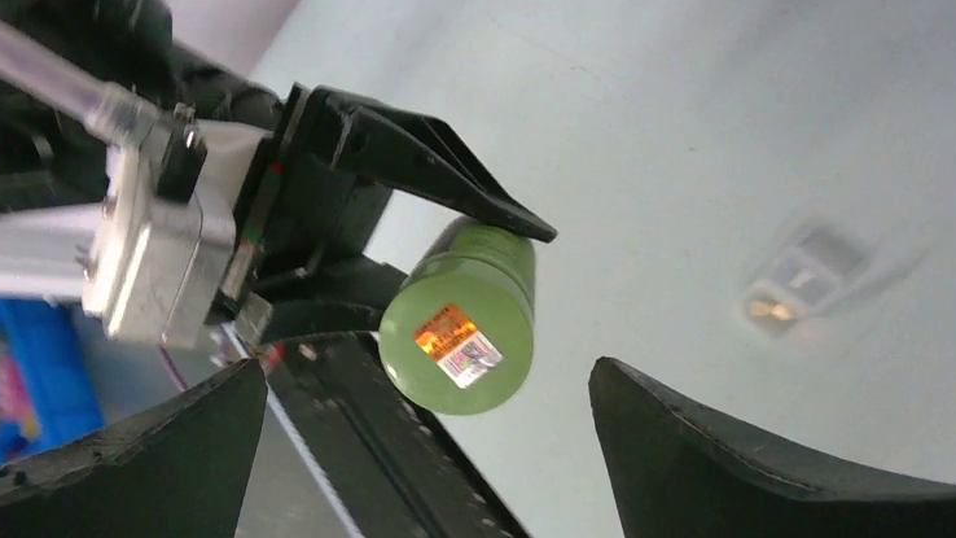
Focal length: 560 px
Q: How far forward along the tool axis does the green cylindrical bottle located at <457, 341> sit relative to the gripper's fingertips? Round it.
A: About 2 centimetres
